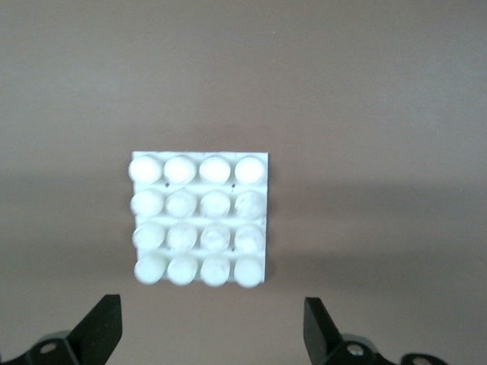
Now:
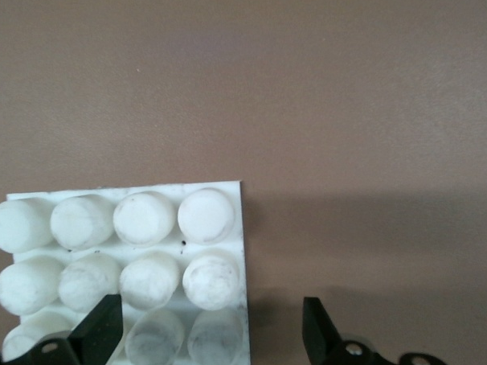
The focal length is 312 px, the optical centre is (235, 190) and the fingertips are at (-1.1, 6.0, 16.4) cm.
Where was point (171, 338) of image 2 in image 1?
[226, 235]
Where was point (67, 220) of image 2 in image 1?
[174, 168]
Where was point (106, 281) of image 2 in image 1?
[193, 203]
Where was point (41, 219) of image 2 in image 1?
[158, 167]
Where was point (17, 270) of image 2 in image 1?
[144, 194]
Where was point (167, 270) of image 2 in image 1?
[227, 199]
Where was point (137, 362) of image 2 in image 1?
[207, 247]
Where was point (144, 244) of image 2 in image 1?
[215, 184]
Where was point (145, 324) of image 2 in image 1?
[212, 227]
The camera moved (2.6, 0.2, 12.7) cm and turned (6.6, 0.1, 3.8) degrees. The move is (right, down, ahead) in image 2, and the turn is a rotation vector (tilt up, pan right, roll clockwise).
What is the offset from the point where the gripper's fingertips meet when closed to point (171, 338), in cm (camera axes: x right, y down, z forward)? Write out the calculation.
In image 1: (226, 235)
Lens distortion: small
Corrected for the turn = (226, 235) rotated by (-6.6, -0.1, -3.8) degrees = (230, 273)
Shift in y = 273 - 338 = -65 px
Pixels from centre = 273 - 190 = 83 px
Depth = (focal length * move down - pixels from centre * move ahead) / shift = (312 * 0.2 - 83 * 12.7) / (-65) = (62.4 - 1054.1) / (-65) = -991.7 / (-65) = 15.3 cm
Right of the camera = (x - centre x) * depth / focal length = (171 - 235) * 15.3 / 312 = -3.1 cm
Down from the camera = (y - centre y) * depth / focal length = (338 - 190) * 15.3 / 312 = 7.3 cm
Offset = (right, down, depth) - fingertips = (-3.1, 7.3, 15.3) - (-1.1, 6.0, 16.4) = (-2.0, 1.3, -1.1) cm
Would the fingertips close on that exact spot? maybe
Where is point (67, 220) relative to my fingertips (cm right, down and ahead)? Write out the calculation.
In image 1: (174, 168)
Lens distortion: small
Corrected for the turn = (174, 168) rotated by (-6.6, -0.1, -3.8) degrees = (173, 208)
Shift in x = 173 - 67 = 106 px
Pixels from centre = 173 - 235 = -62 px
Depth = (focal length * move right - pixels from centre * move ahead) / shift = (312 * 2.6 - (-62) * 12.7) / 106 = (811.2 - (-787.4)) / 106 = 1598.6 / 106 = 15.1 cm
Right of the camera = (x - centre x) * depth / focal length = (67 - 235) * 15.1 / 312 = -8.1 cm
Down from the camera = (y - centre y) * depth / focal length = (220 - 190) * 15.1 / 312 = 1.5 cm
Offset = (right, down, depth) - fingertips = (-8.1, 1.5, 15.1) - (-1.1, 6.0, 16.4) = (-7.0, -4.5, -1.3) cm
Would the fingertips close on that exact spot? no
